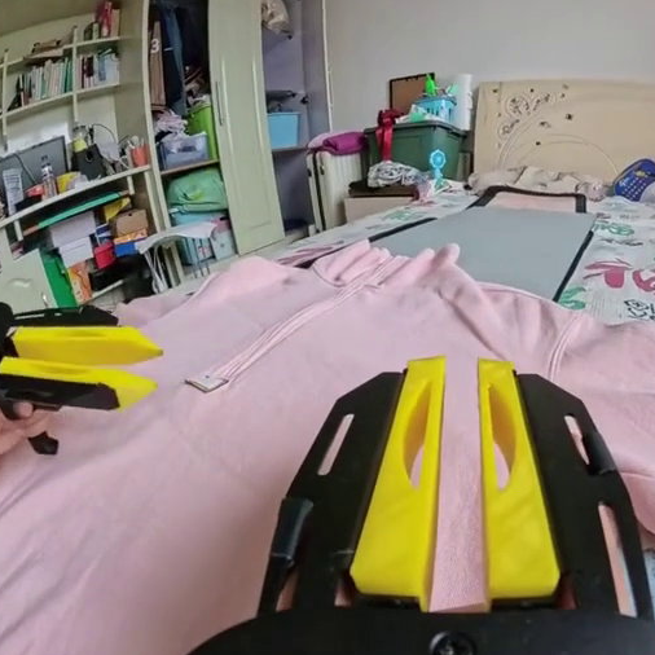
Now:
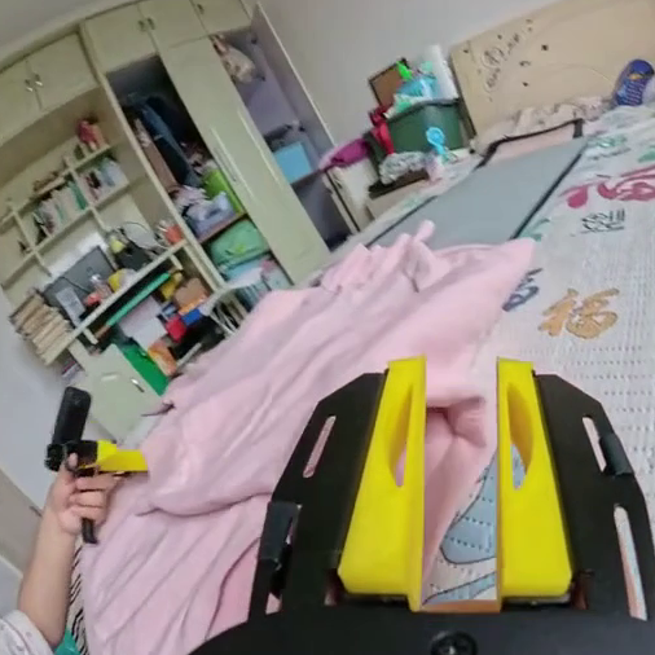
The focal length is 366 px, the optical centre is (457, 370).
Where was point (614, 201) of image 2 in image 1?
[650, 294]
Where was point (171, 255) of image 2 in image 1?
[128, 176]
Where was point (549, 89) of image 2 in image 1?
[557, 157]
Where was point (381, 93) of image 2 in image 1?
[397, 98]
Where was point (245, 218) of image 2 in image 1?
[215, 167]
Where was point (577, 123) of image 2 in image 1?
[580, 198]
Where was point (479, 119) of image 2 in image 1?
[481, 160]
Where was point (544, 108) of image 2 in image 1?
[548, 172]
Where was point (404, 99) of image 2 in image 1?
[420, 112]
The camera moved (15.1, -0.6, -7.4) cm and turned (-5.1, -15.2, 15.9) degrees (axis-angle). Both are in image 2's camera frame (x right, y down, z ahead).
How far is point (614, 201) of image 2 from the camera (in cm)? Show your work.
Same point in image 1: (650, 294)
Lens distortion: too large to triangulate
Depth by eye ≈ 51.5 cm
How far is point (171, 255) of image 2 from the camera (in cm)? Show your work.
Same point in image 1: (128, 176)
Lens distortion: too large to triangulate
Depth by eye ≈ 217.5 cm
